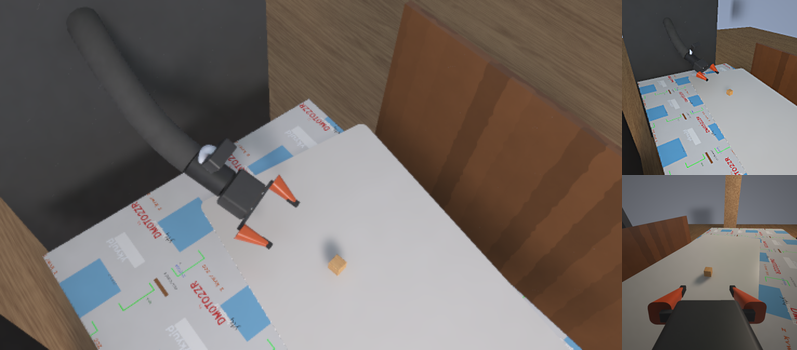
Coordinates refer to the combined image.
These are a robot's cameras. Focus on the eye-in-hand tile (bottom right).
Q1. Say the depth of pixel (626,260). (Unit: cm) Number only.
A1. 47.4

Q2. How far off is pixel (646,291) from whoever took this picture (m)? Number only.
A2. 0.235

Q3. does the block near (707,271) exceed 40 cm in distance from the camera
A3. no

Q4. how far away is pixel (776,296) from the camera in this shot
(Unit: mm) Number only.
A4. 202

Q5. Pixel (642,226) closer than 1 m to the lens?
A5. yes

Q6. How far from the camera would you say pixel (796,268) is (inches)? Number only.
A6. 11.0

